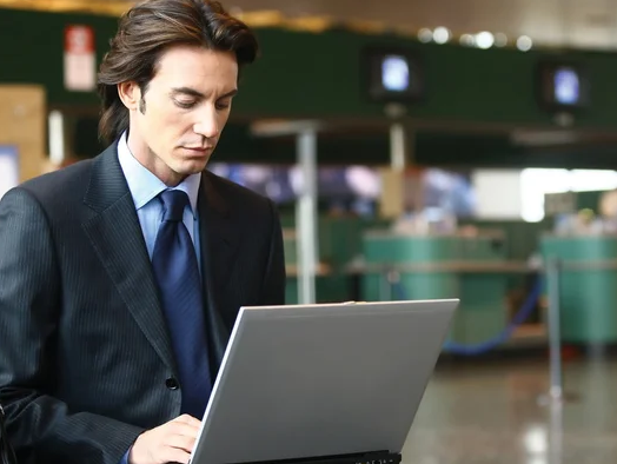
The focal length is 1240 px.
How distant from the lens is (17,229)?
6.79 feet

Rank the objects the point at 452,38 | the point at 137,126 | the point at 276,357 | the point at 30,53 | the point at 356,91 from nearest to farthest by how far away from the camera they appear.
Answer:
1. the point at 276,357
2. the point at 137,126
3. the point at 30,53
4. the point at 356,91
5. the point at 452,38

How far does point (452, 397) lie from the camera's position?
816 centimetres

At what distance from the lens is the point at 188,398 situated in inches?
83.6

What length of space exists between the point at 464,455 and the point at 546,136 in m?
8.09

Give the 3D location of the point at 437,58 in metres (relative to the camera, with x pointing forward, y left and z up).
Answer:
(11.95, -1.24, 1.67)

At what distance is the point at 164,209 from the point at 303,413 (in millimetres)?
515

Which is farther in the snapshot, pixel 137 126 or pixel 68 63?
pixel 68 63

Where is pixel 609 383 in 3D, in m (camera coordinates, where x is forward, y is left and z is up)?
(8.88, -2.15, -1.08)

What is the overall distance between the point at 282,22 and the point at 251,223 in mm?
11300

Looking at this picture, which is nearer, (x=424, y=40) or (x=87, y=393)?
(x=87, y=393)

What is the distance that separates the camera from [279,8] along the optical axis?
412 inches

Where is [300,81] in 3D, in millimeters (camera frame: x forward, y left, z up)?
(11117, 68, 1340)

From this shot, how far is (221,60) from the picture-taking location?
6.82 feet

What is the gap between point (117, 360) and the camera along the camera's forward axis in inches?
81.2

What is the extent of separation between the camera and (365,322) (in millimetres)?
1860

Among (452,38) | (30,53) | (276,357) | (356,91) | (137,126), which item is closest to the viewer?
(276,357)

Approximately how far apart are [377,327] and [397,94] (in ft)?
32.2

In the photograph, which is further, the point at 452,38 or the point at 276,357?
the point at 452,38

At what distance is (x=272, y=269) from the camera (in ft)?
7.77

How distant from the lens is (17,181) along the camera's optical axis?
4.73m

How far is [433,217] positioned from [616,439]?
223 inches

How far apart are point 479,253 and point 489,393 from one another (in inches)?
115
